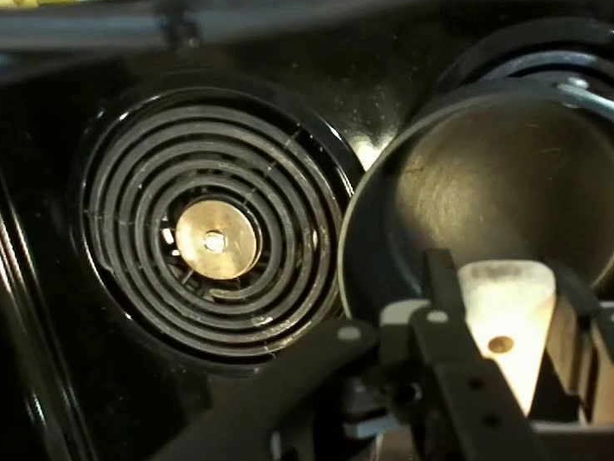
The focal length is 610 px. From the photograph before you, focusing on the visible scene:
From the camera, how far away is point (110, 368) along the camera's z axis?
0.523m

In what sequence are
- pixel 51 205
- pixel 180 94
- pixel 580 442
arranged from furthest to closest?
1. pixel 51 205
2. pixel 180 94
3. pixel 580 442

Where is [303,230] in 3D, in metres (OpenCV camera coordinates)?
(-0.002, 0.000, 0.427)

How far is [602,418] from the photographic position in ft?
0.379

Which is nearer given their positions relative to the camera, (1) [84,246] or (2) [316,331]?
(2) [316,331]

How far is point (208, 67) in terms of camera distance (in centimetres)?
41.8

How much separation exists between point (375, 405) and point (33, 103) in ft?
1.353

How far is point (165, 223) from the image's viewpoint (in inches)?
17.88

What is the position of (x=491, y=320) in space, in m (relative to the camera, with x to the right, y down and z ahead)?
(0.046, 0.023, 0.148)

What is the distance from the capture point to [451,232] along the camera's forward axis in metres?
0.396

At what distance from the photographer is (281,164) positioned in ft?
1.365

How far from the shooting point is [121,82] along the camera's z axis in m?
0.436

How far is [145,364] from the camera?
0.513m

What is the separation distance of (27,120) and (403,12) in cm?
27.6

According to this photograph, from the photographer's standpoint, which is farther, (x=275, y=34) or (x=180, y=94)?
(x=180, y=94)

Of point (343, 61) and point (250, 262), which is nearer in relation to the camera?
point (343, 61)

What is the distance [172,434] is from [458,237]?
30.2 centimetres

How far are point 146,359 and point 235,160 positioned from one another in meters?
0.190

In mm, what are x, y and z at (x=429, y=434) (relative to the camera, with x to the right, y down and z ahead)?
(20, 34, 98)

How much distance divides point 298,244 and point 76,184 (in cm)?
16.8

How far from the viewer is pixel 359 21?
1.252 ft

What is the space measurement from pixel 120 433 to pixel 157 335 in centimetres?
11.1

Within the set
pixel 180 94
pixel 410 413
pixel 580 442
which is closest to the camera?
pixel 580 442
